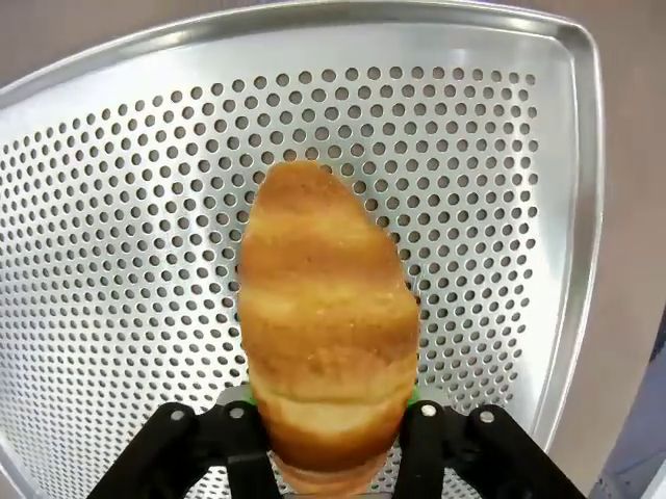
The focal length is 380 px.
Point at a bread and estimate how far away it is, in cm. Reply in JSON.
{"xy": [329, 311], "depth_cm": 9.1}
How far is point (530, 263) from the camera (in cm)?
15.1
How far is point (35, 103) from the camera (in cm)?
11.9
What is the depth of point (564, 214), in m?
0.14
